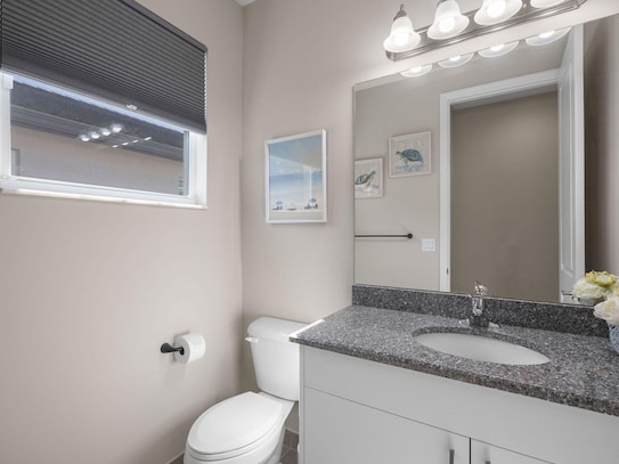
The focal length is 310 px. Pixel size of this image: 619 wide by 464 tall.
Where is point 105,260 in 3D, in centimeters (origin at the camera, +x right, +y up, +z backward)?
(-87, -12, -130)

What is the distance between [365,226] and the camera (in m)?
1.57

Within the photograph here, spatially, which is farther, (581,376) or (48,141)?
(48,141)

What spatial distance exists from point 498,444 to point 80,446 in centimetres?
150

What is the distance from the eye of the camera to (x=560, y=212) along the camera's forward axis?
1.22 meters

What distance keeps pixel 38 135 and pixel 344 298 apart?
4.97 ft

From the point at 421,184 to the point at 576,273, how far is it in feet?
2.16

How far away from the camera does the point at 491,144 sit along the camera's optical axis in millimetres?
1331

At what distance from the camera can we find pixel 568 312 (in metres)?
1.18

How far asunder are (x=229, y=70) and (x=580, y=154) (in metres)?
1.80

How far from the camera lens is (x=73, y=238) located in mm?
1207

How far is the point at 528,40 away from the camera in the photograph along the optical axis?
1248 mm

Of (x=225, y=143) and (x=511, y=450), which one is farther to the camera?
(x=225, y=143)

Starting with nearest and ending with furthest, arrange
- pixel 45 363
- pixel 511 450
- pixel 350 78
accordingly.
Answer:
pixel 511 450
pixel 45 363
pixel 350 78

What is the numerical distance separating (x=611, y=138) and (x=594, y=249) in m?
0.39

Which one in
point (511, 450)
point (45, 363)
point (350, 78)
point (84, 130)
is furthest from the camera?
point (350, 78)

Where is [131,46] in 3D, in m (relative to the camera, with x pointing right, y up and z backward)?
(-0.82, 0.85, -1.41)

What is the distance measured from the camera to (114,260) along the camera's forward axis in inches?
52.6

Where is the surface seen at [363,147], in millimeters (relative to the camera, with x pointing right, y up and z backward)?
(265, 422, -1579)

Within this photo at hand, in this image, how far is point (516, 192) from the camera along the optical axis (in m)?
1.30

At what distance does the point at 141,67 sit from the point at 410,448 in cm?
187

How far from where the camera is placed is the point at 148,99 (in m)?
1.48
